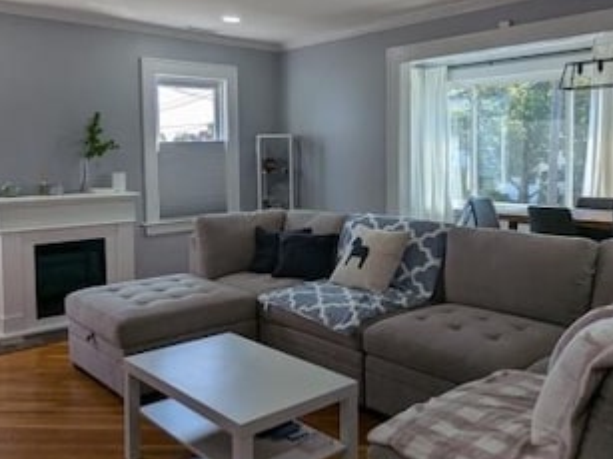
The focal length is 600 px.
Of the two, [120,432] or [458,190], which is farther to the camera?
[458,190]

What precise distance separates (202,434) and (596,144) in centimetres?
434

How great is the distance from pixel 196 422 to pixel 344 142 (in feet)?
11.6

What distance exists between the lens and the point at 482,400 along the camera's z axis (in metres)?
1.95

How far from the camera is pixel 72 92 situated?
4.78 metres

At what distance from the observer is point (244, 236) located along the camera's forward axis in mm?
4212

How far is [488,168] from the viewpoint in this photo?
6.17m

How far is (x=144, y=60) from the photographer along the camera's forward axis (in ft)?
16.9

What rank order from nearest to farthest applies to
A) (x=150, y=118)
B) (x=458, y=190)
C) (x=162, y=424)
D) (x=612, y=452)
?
(x=612, y=452), (x=162, y=424), (x=150, y=118), (x=458, y=190)

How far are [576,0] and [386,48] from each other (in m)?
1.69

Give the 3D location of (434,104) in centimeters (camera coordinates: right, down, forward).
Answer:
(132, -129, 602)

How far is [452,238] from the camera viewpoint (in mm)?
3345

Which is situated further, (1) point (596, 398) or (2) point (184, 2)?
(2) point (184, 2)

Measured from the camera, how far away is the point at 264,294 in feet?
11.9

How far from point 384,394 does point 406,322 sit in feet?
1.15

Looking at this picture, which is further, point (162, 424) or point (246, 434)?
point (162, 424)

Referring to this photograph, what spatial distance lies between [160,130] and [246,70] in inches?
43.8

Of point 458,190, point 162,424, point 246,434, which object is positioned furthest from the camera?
point 458,190

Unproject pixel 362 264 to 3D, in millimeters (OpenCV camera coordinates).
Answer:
(333, 197, 3518)

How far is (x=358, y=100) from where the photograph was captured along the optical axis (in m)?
5.38

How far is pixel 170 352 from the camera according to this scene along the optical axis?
2684mm

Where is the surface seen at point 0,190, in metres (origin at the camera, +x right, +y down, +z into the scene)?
(-2.22, -0.30, 4.47)

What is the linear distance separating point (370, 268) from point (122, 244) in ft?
7.75
